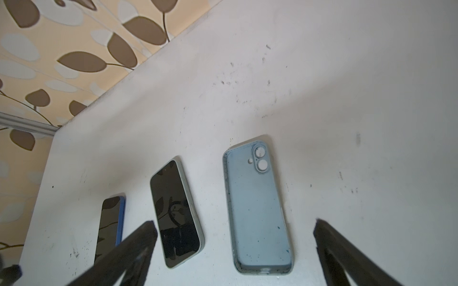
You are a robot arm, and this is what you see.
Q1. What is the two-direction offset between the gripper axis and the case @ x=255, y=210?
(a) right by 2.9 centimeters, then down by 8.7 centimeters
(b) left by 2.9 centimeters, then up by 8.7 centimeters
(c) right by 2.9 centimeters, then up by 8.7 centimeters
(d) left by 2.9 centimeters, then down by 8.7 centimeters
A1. (a) right by 2.9 centimeters, then down by 8.7 centimeters

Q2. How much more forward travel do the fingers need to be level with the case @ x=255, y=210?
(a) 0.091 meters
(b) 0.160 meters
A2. (a) 0.091 meters

